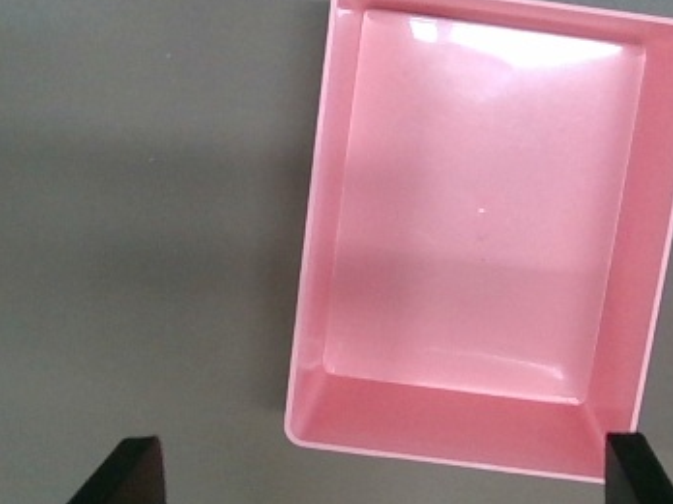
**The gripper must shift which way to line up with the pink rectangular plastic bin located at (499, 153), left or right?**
Right.

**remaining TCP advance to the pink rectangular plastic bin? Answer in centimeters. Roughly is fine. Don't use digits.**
Forty-two centimetres.

